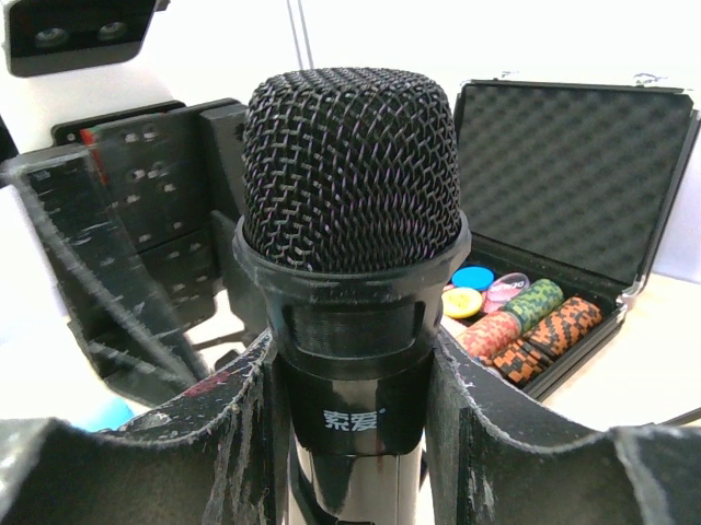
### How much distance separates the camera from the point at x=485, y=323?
Approx. 462 millimetres

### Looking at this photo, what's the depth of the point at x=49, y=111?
Approx. 163 millimetres

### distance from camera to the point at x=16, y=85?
Approx. 156 millimetres

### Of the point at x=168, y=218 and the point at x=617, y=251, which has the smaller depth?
The point at x=168, y=218

